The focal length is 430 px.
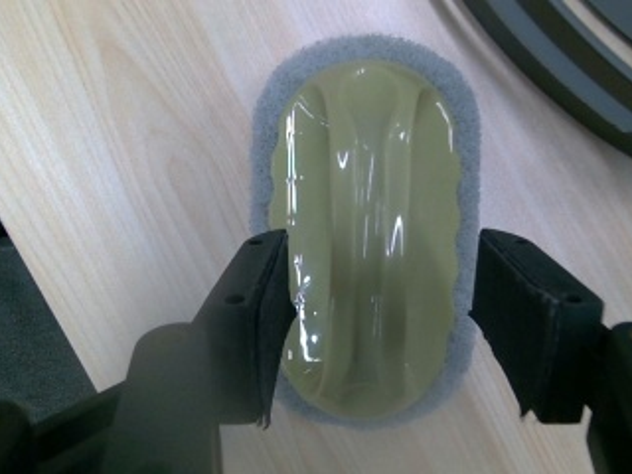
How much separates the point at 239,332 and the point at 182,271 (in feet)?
0.359

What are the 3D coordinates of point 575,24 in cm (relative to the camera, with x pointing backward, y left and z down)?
(-12.2, -7.7, -6.3)

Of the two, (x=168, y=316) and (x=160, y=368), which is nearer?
(x=160, y=368)

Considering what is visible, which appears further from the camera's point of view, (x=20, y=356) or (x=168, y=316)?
(x=20, y=356)

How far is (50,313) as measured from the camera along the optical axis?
10.48 inches

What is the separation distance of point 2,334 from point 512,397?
282mm

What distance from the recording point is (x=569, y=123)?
0.160m

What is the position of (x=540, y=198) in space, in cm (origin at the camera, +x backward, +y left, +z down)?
(-16.3, -8.8, -1.5)

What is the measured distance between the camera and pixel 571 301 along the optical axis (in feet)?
0.227

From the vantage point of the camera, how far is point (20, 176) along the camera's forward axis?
0.177 m

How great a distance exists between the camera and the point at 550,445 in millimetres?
168

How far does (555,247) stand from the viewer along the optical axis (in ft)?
0.537

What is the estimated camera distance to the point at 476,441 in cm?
17.0

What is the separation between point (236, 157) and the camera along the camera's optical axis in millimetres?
170

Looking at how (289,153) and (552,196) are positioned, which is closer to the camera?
(289,153)

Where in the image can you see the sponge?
(372, 228)

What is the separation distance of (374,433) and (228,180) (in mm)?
117
